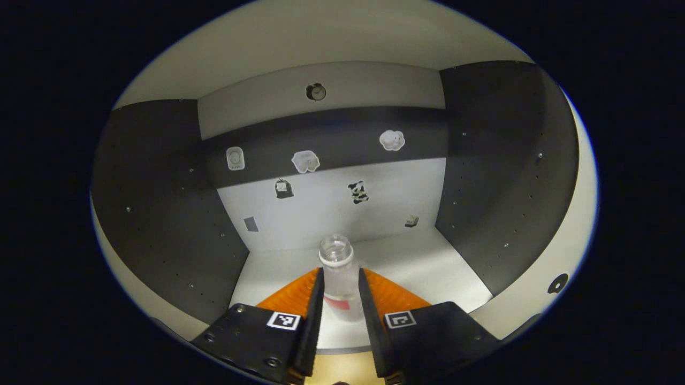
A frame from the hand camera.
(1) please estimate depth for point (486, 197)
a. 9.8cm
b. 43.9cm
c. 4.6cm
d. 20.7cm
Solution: d.
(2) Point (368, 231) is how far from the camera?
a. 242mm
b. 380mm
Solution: b.
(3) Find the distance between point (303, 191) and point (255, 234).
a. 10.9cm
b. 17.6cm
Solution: b.
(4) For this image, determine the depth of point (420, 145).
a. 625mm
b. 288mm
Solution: b.
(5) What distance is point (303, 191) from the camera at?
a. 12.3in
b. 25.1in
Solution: a.
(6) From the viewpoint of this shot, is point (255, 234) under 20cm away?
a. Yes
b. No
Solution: b.
